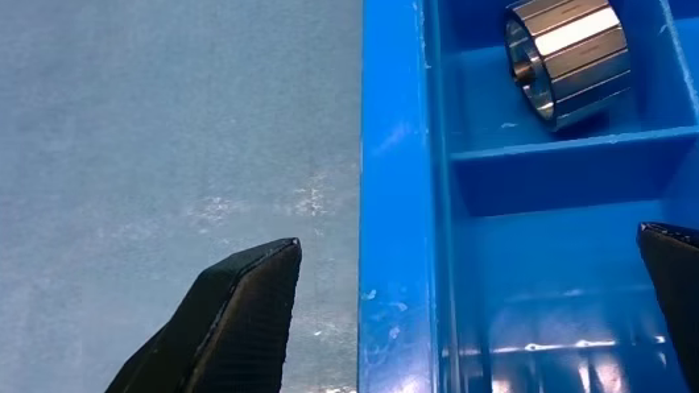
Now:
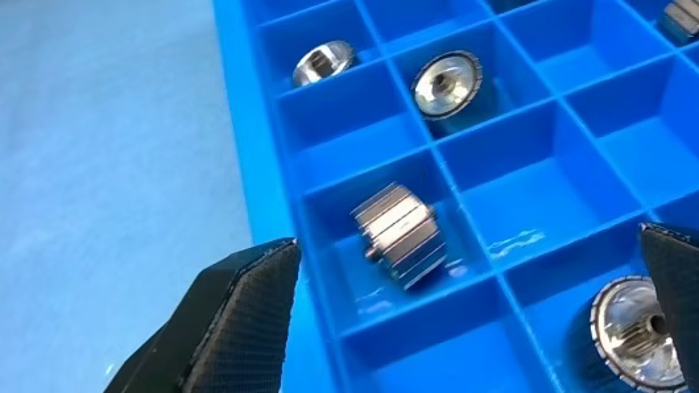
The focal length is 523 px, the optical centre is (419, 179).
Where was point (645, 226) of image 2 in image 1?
on the gripper
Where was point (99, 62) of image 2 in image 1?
out of view
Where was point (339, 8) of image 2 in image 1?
out of view
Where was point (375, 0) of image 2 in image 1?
out of view
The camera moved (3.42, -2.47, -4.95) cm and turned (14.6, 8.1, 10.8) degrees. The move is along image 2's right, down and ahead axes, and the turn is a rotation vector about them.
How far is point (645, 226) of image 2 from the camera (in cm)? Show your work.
In image 1: it moves with the camera, so can't triangulate
Depth ≈ 10.6 cm
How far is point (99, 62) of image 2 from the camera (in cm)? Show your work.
In image 1: out of view, so can't triangulate
Depth ≈ 33.4 cm
